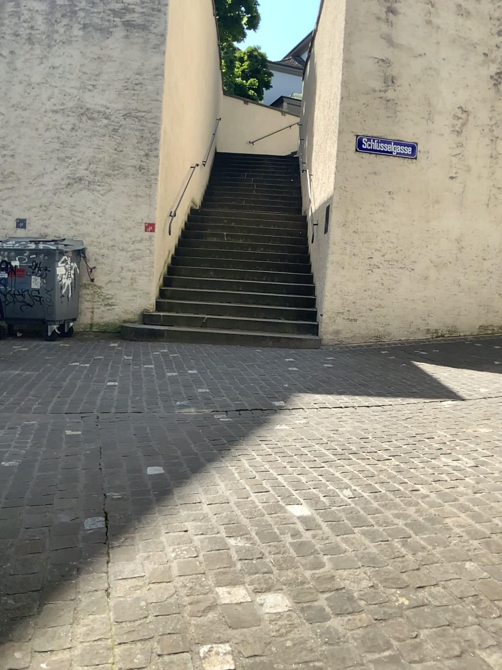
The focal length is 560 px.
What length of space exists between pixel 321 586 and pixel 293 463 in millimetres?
1189

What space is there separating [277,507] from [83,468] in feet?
3.37

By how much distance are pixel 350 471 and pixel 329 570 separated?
1.02 m

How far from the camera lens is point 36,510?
2.27m

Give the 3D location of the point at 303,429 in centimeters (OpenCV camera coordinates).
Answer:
(34, 64, 371)

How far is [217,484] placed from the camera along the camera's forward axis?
2.64m

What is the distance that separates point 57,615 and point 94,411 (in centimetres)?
250

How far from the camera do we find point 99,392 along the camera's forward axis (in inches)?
181

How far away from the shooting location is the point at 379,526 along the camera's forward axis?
2.26 m

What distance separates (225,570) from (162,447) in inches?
55.2

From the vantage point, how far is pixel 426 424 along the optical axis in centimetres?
387

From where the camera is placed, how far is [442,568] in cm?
197

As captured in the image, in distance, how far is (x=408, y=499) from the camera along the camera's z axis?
254 centimetres

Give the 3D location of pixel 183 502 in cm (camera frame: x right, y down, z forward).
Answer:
(-30, 73, 240)

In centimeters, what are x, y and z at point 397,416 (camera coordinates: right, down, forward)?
(107, 61, 411)

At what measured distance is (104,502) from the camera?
2359 mm

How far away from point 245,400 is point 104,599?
115 inches

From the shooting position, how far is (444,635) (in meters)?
1.61
